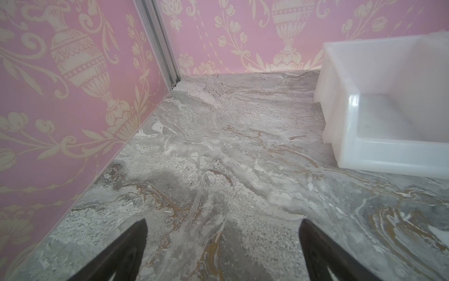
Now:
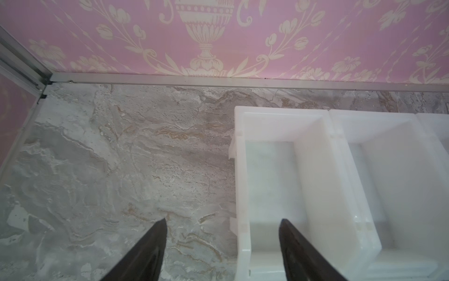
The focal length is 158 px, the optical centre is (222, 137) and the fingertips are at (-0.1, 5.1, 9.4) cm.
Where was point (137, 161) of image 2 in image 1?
[234, 105]
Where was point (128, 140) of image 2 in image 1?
[227, 96]
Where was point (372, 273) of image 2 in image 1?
out of view
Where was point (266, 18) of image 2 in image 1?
[342, 6]
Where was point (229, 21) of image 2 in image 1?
[310, 16]
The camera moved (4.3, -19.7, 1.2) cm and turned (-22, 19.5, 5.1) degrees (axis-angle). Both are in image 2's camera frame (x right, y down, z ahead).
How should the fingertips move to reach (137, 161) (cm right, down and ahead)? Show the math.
Match in image 1: (234, 105)
Lens distortion: small
Without the rotation = (234, 105) rotated by (22, -19.5, -5.1) degrees = (169, 31)
Disparity in y = 31 - 161 = -130 px
Pixels from centre = 31 - 137 = -106 px
Depth = (focal length * move down - pixels from centre * move ahead) / disparity = (158 * (-19.7) - (-106) * 1.2) / (-130) = (-3112.6 - (-127.2)) / (-130) = -2985.4 / (-130) = 23.0 cm
Right of the camera: about -12.5 cm
Down from the camera: about 3.2 cm
Offset = (right, down, depth) - fingertips = (-12.5, 3.2, 23.0) - (-0.1, 5.1, 9.4) = (-12.4, -1.9, 13.6) cm
Between the fingers? no
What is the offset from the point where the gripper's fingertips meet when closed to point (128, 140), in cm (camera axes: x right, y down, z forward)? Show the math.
Match in image 1: (227, 96)
Lens distortion: small
Without the rotation = (227, 96) rotated by (22, -19.5, -5.1) degrees = (158, 16)
Disparity in y = 16 - 140 = -124 px
Pixels from centre = 16 - 137 = -121 px
Depth = (focal length * move down - pixels from centre * move ahead) / disparity = (158 * (-19.7) - (-121) * 1.2) / (-124) = (-3112.6 - (-145.2)) / (-124) = -2967.4 / (-124) = 23.9 cm
Right of the camera: about -14.4 cm
Down from the camera: about 0.4 cm
Offset = (right, down, depth) - fingertips = (-14.4, 0.4, 23.9) - (-0.1, 5.1, 9.4) = (-14.3, -4.7, 14.5) cm
Between the fingers? no
